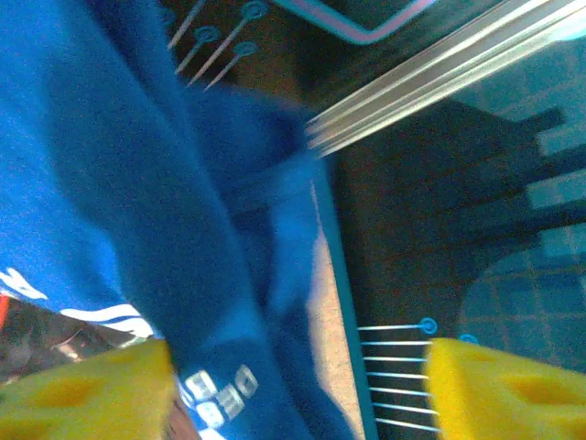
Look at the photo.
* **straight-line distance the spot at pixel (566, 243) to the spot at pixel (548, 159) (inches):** 2.8
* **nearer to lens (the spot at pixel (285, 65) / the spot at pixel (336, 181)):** spot at pixel (285, 65)
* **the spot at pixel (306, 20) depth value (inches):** 11.1
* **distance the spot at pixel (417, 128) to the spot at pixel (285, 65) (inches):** 6.2
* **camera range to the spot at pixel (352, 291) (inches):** 18.2
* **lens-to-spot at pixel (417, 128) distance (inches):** 15.3
